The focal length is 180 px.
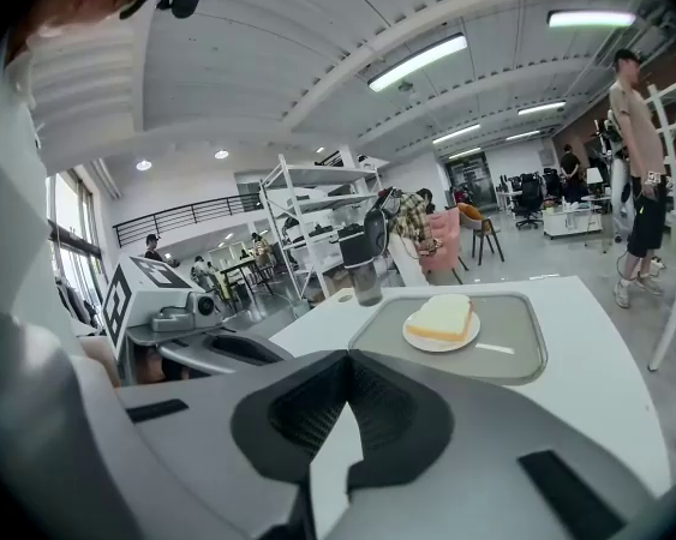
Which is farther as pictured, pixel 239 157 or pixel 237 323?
pixel 239 157

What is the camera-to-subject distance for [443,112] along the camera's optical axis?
279.0 centimetres

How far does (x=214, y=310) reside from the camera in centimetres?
17.5

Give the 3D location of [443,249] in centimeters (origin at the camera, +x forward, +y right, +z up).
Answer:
(190.4, 122.7, 23.7)

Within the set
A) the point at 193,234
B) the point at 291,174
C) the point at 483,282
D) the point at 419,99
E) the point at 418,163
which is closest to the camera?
the point at 483,282

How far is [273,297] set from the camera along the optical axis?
10.363ft

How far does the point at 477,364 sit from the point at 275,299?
303.7 centimetres

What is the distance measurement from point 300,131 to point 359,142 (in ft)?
5.203

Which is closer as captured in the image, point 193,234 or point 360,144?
point 360,144

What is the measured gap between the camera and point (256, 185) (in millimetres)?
7737

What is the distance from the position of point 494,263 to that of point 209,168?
9218 millimetres

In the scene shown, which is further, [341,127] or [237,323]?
[341,127]

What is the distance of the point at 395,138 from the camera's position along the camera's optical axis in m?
3.769

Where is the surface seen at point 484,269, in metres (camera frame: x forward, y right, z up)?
(1.972, 1.921, -0.012)

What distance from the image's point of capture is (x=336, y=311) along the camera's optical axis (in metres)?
0.614

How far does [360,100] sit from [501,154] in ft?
15.583

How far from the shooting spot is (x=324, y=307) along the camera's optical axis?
680 mm

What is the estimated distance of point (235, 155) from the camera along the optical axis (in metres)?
5.968

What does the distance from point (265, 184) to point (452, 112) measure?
14.108 ft

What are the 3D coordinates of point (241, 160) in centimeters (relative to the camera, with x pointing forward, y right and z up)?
(643.9, -409.8, 453.6)

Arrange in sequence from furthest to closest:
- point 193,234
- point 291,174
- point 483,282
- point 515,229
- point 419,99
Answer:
point 193,234
point 515,229
point 419,99
point 291,174
point 483,282

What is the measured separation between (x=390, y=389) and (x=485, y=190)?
6.625 metres

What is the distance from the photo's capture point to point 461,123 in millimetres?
3285
